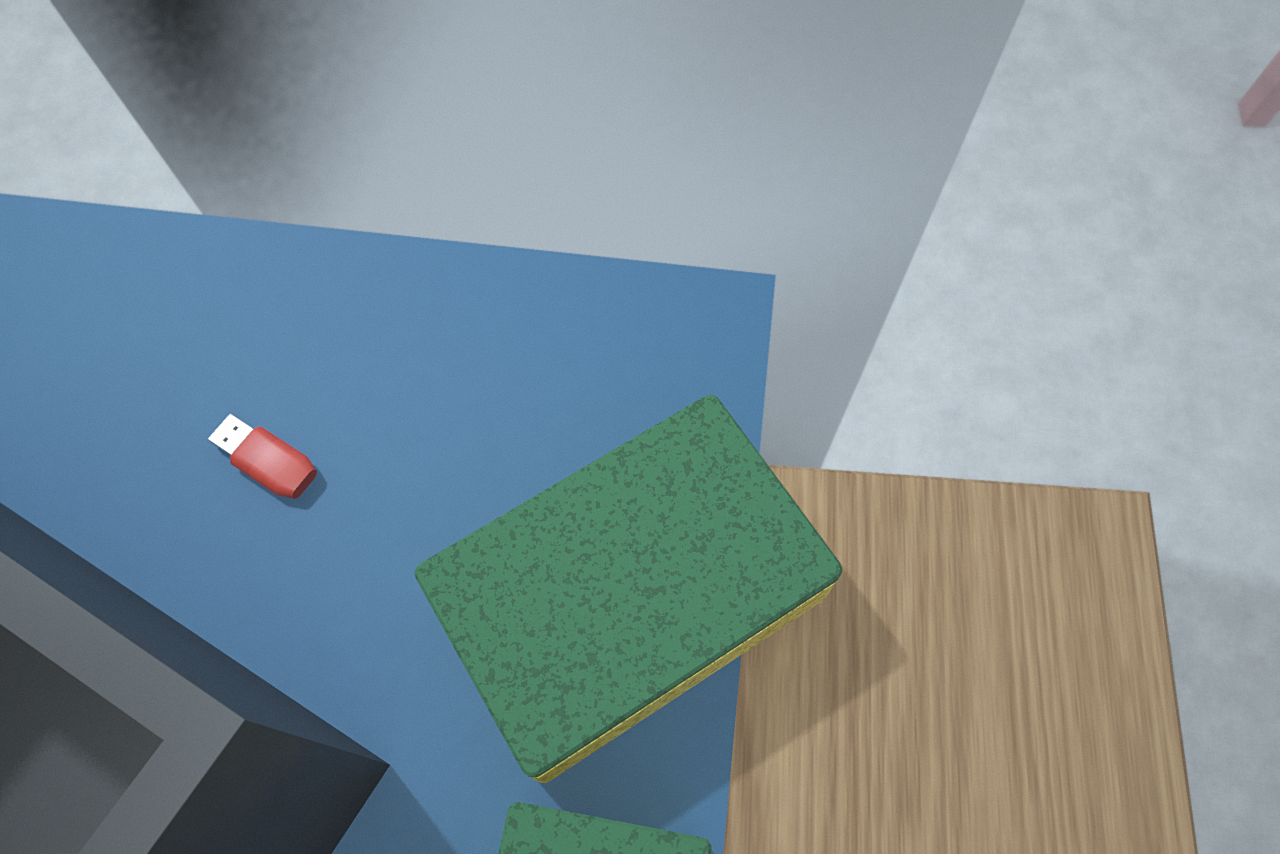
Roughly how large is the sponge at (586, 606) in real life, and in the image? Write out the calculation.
Actual size ≈ 11.3 cm
Opposite edges: (472, 680), (780, 482)
Size in the image = √((780 - 472)² + (680 - 482)²) = 366 px
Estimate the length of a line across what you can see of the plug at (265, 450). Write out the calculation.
Actual size ≈ 1.7 cm
Opposite edges: (249, 476), (276, 436)
Size in the image = √((276 - 249)² + (476 - 436)²) = 48 px
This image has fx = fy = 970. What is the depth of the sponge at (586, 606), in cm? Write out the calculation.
Depth = focal length · actual size / size in the image = 970 · 11.3 / 366 = 29.9 cm
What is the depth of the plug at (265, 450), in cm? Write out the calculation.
Depth = focal length · actual size / size in the image = 970 · 1.7 / 48 = 34.4 cm
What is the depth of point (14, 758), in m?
0.31
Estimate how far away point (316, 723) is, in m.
0.29
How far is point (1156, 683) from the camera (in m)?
0.32
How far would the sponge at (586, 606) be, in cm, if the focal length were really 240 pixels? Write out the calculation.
Depth = focal length · actual size / size in the image = 240 · 11.3 / 366 = 7.4 cm
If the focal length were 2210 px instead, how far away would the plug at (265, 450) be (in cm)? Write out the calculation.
Depth = focal length · actual size / size in the image = 2210 · 1.7 / 48 = 78.3 cm
